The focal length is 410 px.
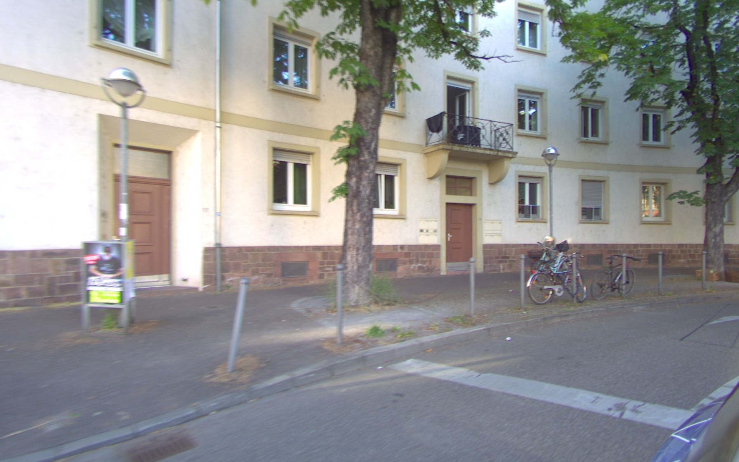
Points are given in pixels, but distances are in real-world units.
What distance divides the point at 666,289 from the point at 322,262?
8799mm

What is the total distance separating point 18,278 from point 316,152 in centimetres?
681

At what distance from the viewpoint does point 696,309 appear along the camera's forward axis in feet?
28.4

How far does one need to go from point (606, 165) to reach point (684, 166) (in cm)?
367

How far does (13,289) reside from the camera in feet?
22.4

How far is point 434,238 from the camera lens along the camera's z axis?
1328 cm

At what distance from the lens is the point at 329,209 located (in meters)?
11.2

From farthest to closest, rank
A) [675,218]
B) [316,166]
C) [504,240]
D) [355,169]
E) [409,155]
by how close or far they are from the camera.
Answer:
[675,218], [504,240], [409,155], [316,166], [355,169]

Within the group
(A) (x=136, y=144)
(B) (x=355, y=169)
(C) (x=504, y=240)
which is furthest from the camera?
(C) (x=504, y=240)

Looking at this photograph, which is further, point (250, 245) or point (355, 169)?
point (250, 245)

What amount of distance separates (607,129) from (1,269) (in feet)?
62.0

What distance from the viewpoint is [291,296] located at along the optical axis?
8.52 m

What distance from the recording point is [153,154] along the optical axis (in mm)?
9157

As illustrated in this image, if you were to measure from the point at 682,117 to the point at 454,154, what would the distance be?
319 inches

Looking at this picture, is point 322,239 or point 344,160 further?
point 322,239

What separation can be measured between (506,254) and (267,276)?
8.67m

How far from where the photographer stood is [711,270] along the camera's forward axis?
1316 centimetres

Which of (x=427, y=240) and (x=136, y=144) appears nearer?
(x=136, y=144)

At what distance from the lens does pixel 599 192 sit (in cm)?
1648

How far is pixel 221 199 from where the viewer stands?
944 centimetres

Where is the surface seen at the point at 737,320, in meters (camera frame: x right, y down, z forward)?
(6.39, 1.50, 7.38)

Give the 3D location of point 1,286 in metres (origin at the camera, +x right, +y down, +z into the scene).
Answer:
(-6.19, 0.90, 6.68)

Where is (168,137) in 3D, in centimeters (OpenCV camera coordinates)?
(-446, -199, 894)
